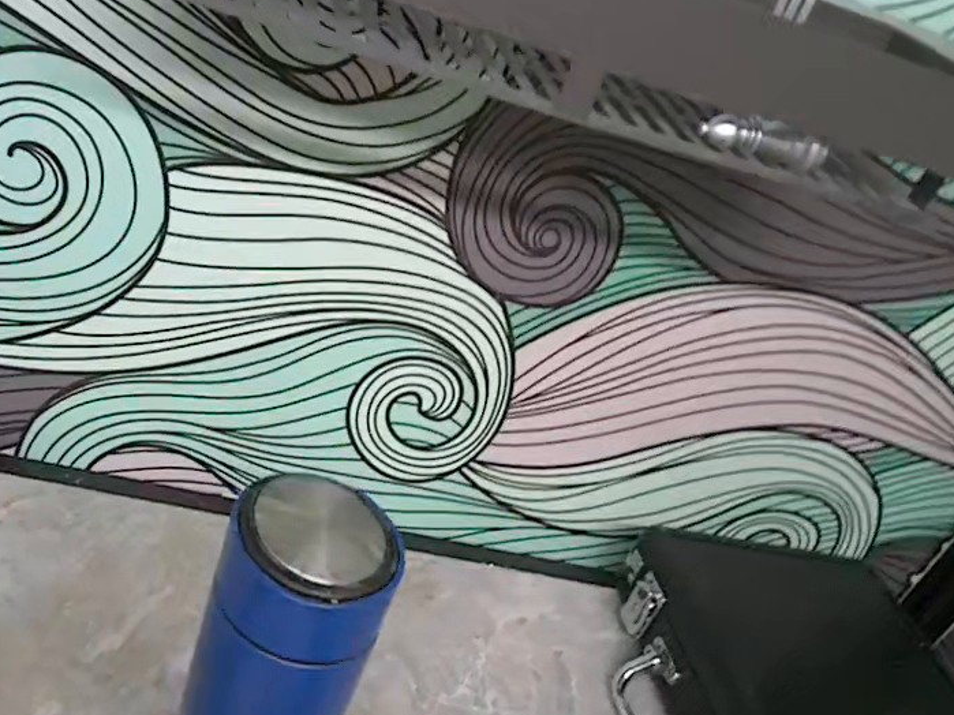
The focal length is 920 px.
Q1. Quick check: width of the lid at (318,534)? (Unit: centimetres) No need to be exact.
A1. I'd say 6cm.

